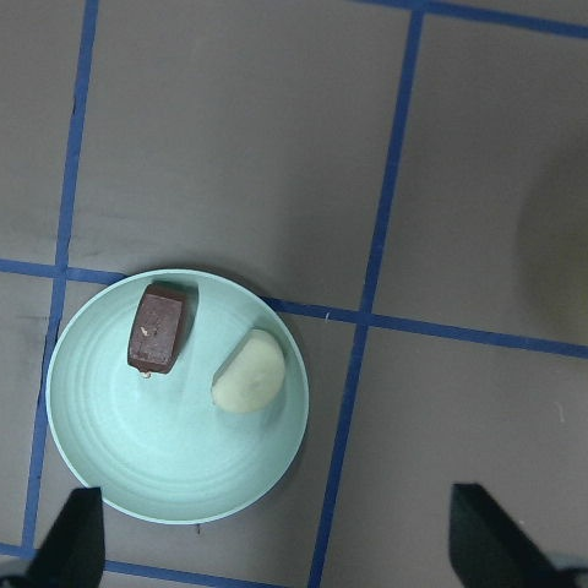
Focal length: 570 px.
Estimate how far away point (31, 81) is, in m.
0.43
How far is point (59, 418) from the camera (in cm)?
43.6
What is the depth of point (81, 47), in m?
0.42
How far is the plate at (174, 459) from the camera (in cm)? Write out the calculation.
Physical size ≈ 19.8 cm
Edges: (47, 396), (308, 396)
Size in the image = 308 − 47 = 261 px
Distance from the camera = focal length × physical size ÷ size in the image = 570 × 19.8 ÷ 261 = 43.2 cm
